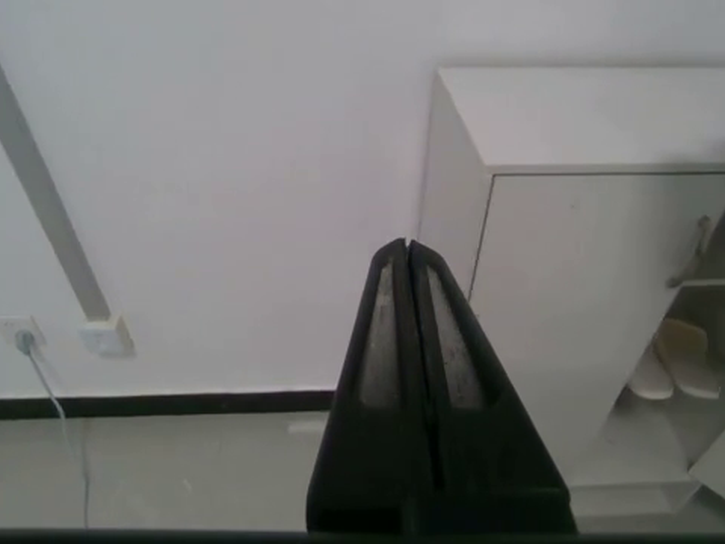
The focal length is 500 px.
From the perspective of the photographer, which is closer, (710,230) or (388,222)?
(710,230)

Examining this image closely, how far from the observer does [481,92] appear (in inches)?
24.67

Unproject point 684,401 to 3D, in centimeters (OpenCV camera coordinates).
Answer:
(66.2, 26.5, 99.7)

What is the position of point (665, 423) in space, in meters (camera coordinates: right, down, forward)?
(0.661, 0.332, 1.061)

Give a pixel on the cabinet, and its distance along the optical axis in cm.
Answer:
[595, 117], 57.1 cm

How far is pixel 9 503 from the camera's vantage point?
1069mm

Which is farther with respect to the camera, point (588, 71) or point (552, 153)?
point (588, 71)

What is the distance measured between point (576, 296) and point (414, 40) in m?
0.418

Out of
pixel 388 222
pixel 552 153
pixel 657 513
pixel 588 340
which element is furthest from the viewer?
pixel 657 513

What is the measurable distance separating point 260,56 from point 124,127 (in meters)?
0.240

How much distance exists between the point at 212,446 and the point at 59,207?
63.8 centimetres

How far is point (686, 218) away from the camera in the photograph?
537 mm

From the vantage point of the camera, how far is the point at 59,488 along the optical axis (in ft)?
3.587

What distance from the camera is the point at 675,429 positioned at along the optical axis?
3.382 ft

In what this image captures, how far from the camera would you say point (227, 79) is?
720 mm

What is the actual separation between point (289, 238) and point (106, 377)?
0.592m

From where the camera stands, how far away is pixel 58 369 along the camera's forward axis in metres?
1.109

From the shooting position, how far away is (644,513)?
1.085 metres
